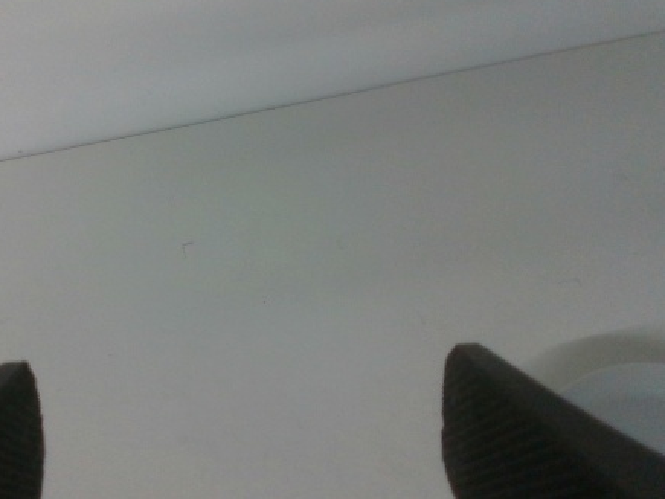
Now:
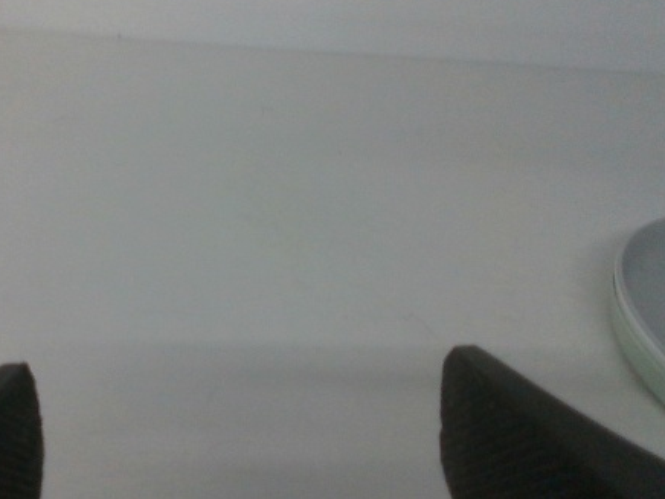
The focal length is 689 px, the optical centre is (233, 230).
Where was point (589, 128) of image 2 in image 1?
[521, 204]
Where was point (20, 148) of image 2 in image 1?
out of view
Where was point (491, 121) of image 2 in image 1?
[423, 220]
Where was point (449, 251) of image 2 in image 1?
[389, 466]
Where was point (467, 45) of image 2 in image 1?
[393, 94]
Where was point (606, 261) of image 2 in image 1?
hidden
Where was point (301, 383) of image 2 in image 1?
out of view
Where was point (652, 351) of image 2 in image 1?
out of view
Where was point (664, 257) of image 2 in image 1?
hidden
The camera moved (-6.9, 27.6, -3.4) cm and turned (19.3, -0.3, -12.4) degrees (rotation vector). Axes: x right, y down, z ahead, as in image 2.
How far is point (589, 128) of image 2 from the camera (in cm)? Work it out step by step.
Match in image 1: (521, 204)
Lens distortion: small
With the camera's turn undone = (521, 204) rotated by (-19.3, 0.3, 12.4) degrees = (516, 510)
Parallax in y = 510 - 128 = 382 px
Pixels from centre = 510 - 230 = 280 px
Depth = (focal length * move down - pixels from centre * move ahead) / parallax = (689 * 27.6 - 280 * (-3.4)) / 382 = (19016.4 - (-952)) / 382 = 19968.4 / 382 = 52.3 cm
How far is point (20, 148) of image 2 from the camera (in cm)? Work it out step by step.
Match in image 1: out of view, so can't triangulate
Depth by eye ~ 43.3 cm
